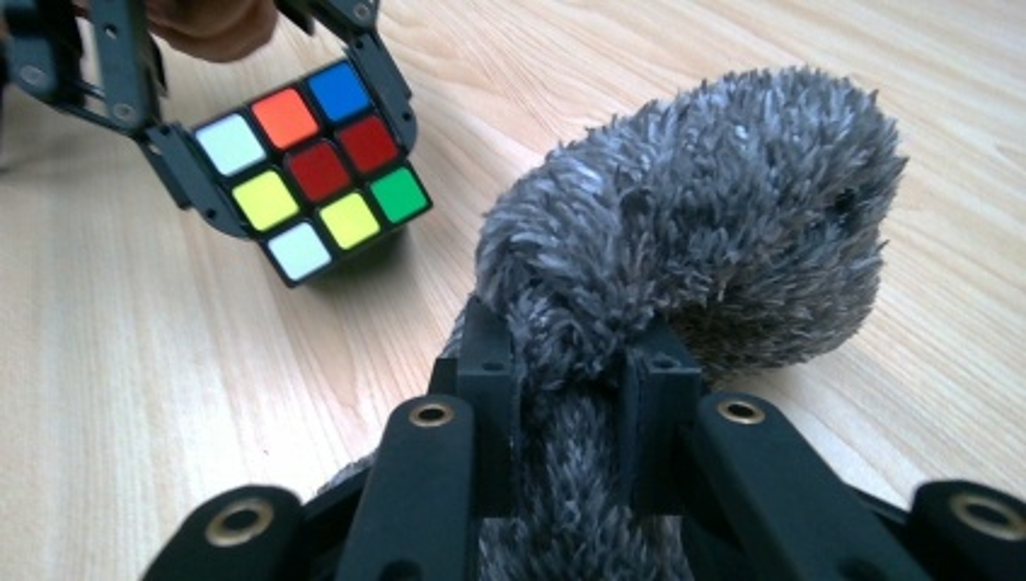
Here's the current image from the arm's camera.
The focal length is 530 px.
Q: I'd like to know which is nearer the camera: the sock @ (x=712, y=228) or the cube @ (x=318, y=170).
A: The sock.
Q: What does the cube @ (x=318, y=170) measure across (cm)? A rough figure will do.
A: Approx. 5 cm.
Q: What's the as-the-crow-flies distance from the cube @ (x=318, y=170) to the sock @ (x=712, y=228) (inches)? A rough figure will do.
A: Approx. 5 in.
